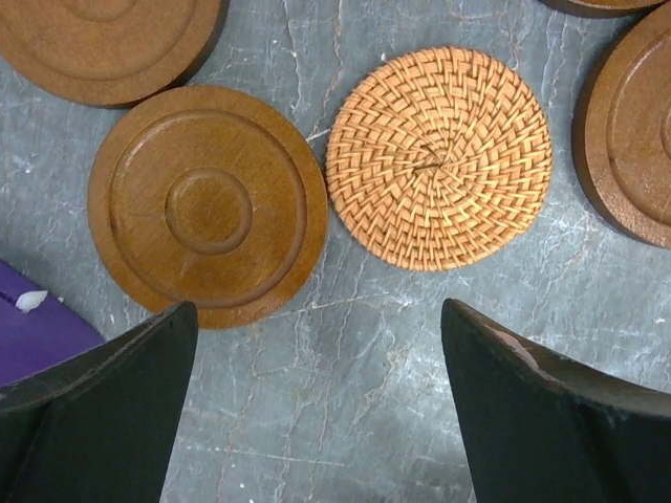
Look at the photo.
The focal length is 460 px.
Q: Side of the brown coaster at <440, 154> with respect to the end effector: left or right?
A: right
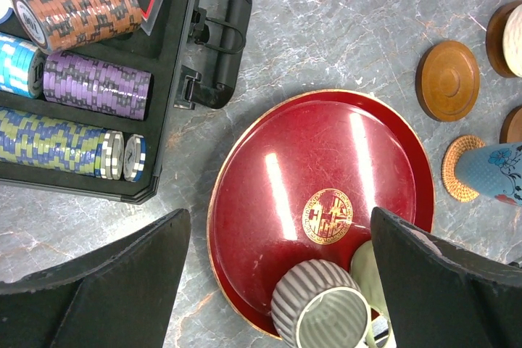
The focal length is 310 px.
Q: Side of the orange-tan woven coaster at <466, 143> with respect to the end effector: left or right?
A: right
